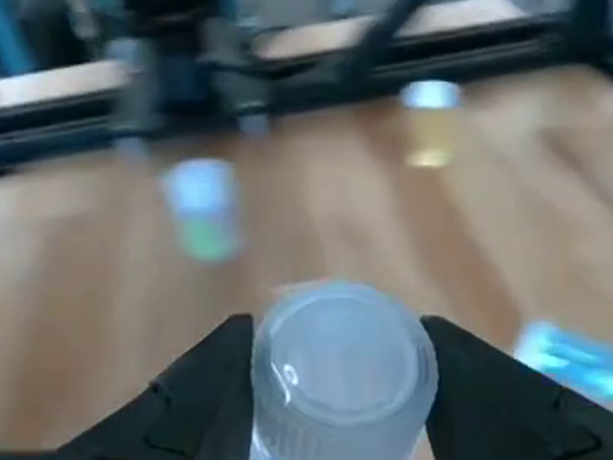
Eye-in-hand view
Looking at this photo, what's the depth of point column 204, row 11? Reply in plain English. Point column 204, row 11 sits 43.3 cm from the camera.
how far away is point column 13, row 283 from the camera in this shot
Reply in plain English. Looking through the camera, point column 13, row 283 is about 36.7 cm away.
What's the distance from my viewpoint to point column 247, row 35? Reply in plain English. Along the camera's viewing axis, point column 247, row 35 is 51.5 cm out.
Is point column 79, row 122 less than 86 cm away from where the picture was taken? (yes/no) Yes.
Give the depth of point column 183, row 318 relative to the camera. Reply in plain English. From the viewpoint of this photo, point column 183, row 318 is 33.1 cm away.
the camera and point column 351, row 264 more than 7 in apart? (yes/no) Yes.
